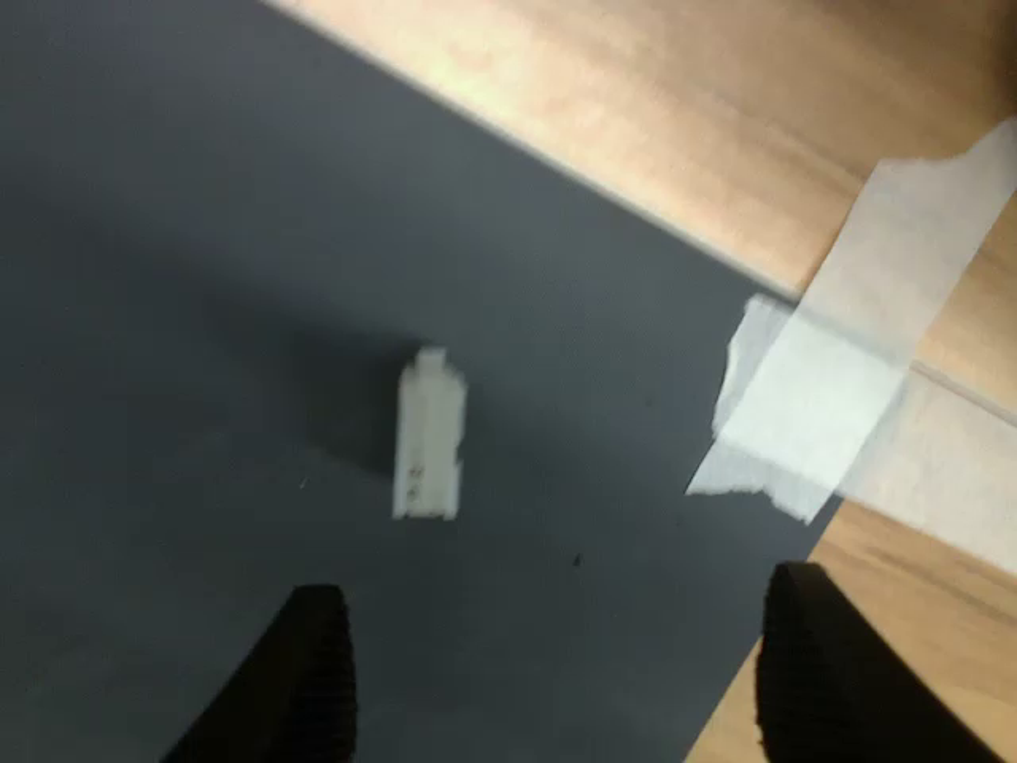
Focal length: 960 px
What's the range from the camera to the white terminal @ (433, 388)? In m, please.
about 0.179 m
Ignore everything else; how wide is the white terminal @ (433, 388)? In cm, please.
about 1.2 cm
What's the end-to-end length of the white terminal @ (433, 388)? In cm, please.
about 3.4 cm
